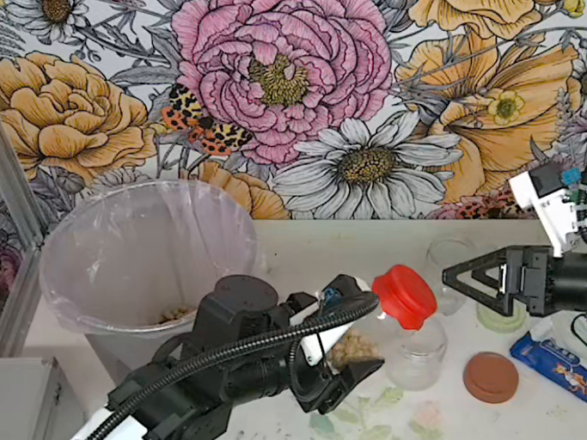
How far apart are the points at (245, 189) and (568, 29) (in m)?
0.599
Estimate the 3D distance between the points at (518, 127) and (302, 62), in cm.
38.3
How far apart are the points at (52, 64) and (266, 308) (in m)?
0.692
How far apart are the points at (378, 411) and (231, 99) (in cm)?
55.2
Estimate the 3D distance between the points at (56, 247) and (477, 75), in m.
0.684
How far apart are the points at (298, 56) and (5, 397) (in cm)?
64.0
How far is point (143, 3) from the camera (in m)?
0.945
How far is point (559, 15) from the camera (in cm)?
96.0
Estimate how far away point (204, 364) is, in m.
0.464
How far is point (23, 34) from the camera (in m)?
0.976
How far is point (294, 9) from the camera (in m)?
0.951
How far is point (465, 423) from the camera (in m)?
0.989
